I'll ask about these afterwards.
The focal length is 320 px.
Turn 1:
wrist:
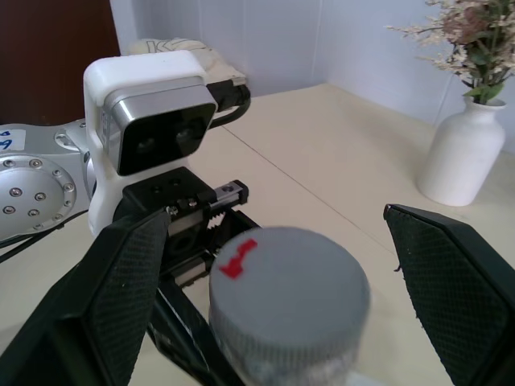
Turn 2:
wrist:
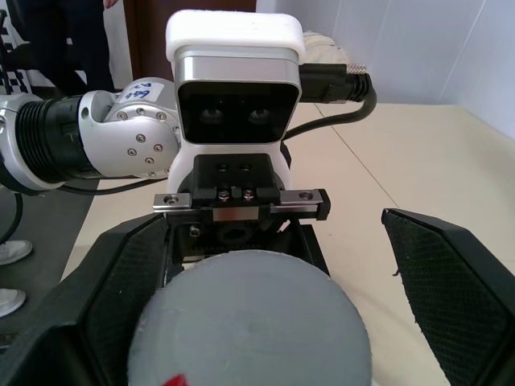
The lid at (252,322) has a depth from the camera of 6.4 centimetres.
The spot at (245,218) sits 13.8 centimetres from the camera.
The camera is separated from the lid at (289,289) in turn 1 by 9.0 centimetres.
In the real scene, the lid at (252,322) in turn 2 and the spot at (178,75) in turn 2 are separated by 7.7 centimetres, point to point.
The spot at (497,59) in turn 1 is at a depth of 33.7 centimetres.
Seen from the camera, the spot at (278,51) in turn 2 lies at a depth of 10.6 centimetres.
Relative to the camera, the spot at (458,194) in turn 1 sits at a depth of 44.0 centimetres.
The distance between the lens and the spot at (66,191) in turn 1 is 19.4 centimetres.
